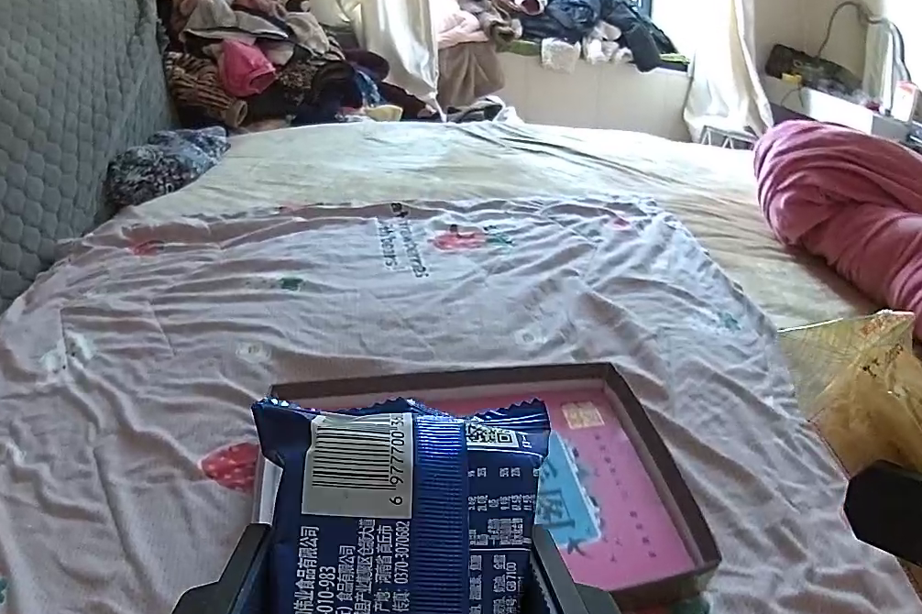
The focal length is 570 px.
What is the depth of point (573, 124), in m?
2.563
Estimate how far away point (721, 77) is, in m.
2.183
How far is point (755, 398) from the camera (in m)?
0.480
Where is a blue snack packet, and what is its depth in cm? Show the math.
Pixel: (402, 513)
Opposite edges: (269, 558), (528, 558)
Size in the image = 528 − 269 = 259 px
Real size ≈ 5.0 cm
Distance from the camera = focal length × real size ÷ size in the image = 570 × 5.0 ÷ 259 = 11.0 cm
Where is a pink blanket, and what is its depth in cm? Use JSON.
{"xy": [840, 194], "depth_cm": 66.4}
